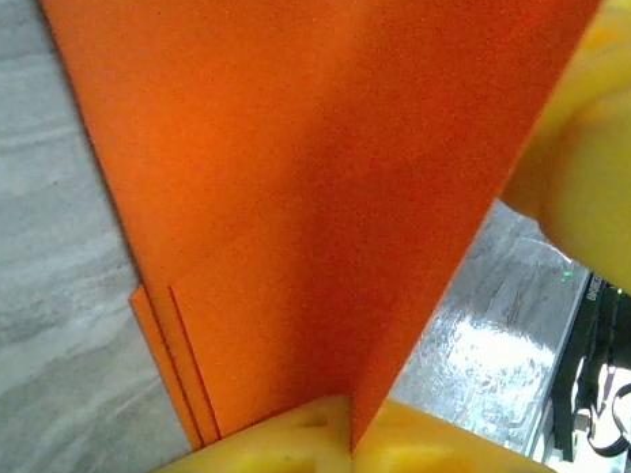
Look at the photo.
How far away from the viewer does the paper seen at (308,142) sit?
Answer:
Somewhere near 0.075 m.
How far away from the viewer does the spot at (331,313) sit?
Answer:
Somewhere near 0.083 m.
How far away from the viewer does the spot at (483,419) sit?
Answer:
Somewhere near 0.188 m.
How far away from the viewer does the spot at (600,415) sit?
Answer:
Somewhere near 0.313 m.
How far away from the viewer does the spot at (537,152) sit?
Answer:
Somewhere near 0.053 m.
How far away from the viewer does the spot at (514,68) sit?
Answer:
Somewhere near 0.064 m.
